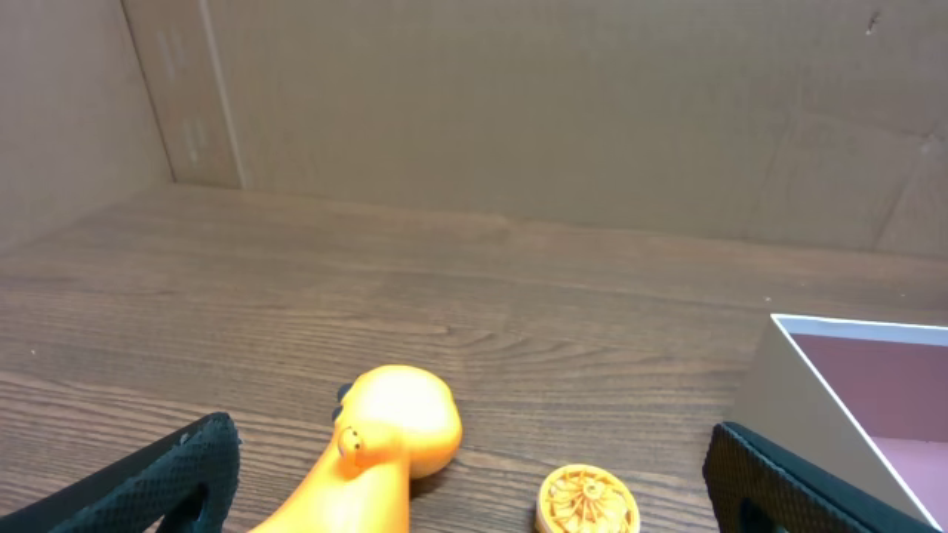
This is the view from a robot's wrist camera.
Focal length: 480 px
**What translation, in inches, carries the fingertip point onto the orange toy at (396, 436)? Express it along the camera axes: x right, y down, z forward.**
(-1.5, 1.9, 5.4)

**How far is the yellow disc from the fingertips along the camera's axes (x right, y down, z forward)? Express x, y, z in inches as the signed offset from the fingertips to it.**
(2.2, 3.4, 6.0)

